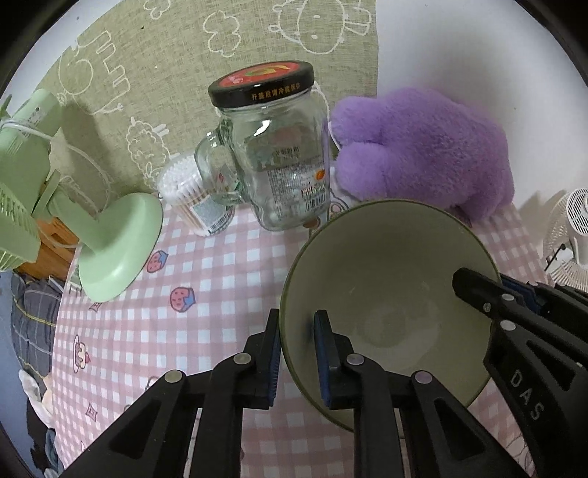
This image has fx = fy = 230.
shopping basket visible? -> Nope.
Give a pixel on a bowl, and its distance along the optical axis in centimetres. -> column 386, row 279, 14.1 cm
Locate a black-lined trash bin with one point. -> This photo doesn't show any black-lined trash bin.
